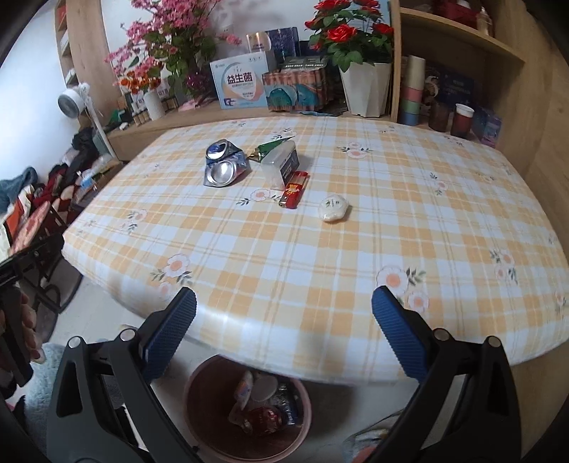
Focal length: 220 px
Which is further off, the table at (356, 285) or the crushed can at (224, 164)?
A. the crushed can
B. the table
A.
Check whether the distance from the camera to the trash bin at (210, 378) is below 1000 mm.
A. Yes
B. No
A.
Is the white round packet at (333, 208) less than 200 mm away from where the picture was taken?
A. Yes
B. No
B.
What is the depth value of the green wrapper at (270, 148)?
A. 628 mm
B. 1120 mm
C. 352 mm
C.
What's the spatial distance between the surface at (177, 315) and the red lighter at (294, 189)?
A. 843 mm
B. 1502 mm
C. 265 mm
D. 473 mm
C.
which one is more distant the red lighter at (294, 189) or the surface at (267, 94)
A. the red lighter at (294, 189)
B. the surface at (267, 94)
B.
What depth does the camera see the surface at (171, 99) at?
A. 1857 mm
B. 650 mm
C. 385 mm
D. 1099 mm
D.
